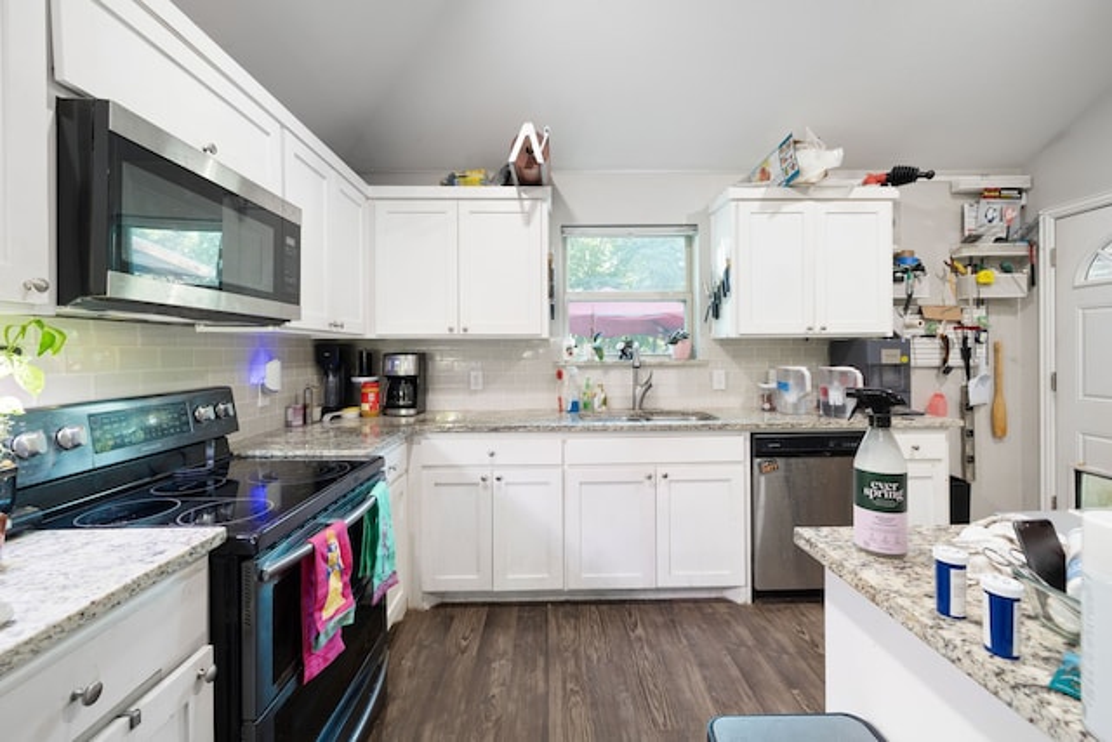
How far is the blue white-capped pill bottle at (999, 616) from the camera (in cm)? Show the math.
Opposite edges: (1002, 575), (1002, 659)
Actual size across the line of sight ≈ 9.0 cm
Size in pixels = 659 - 575 = 84 px
Focal length ≈ 500 px
Distance from the camera = focal length × actual size / size in pixels = 500 × 9.0 / 84 = 53.6 cm
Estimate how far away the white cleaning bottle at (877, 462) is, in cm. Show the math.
Opposite edges: (880, 389), (880, 555)
Actual size across the line of sight ≈ 27.2 cm
Size in pixels = 555 - 389 = 166 px
Distance from the camera = focal length × actual size / size in pixels = 500 × 27.2 / 166 = 81.9 cm
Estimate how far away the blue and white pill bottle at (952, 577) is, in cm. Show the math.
Opposite edges: (950, 545), (950, 618)
Actual size across the line of sight ≈ 9.1 cm
Size in pixels = 618 - 545 = 73 px
Distance from the camera = focal length × actual size / size in pixels = 500 × 9.1 / 73 = 62.3 cm
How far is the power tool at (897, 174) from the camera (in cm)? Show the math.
Opposite edges: (864, 176), (935, 176)
Actual size across the line of sight ≈ 38.4 cm
Size in pixels = 935 - 864 = 71 px
Distance from the camera = focal length × actual size / size in pixels = 500 × 38.4 / 71 = 270.4 cm
